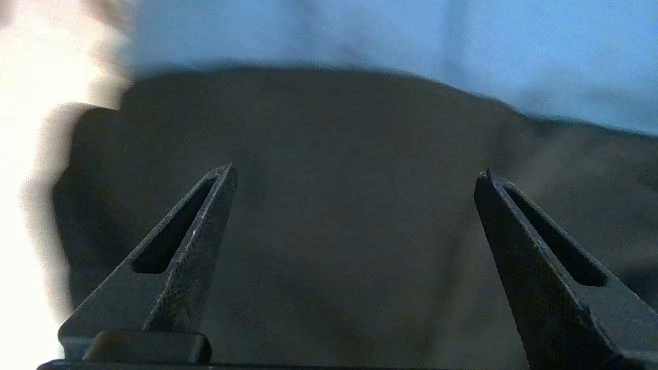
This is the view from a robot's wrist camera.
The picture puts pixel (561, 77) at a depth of 22.4 centimetres.
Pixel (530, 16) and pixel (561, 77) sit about 4.7 centimetres from each other.
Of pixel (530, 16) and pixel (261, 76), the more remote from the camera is pixel (530, 16).
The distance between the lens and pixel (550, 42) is 21.9 centimetres.
